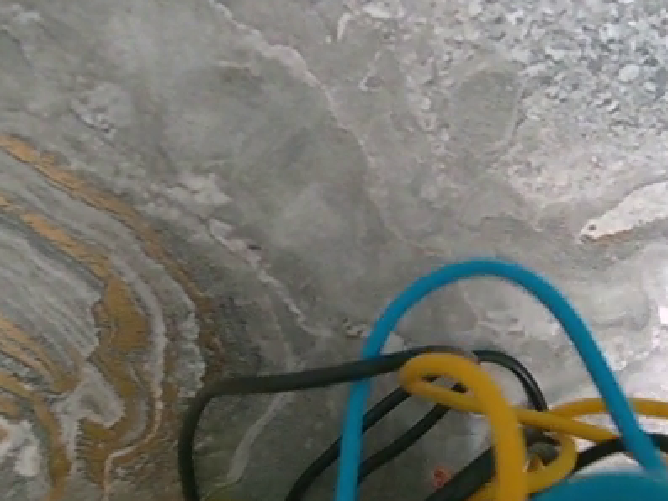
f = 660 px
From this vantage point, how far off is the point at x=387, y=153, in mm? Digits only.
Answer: 91
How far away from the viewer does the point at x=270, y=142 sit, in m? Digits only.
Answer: 0.088
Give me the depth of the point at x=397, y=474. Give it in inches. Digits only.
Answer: 3.9
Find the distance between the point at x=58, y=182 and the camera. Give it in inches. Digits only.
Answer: 3.3
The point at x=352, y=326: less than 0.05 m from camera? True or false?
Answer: False.
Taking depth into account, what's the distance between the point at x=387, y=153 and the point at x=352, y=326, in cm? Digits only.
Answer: 2.5
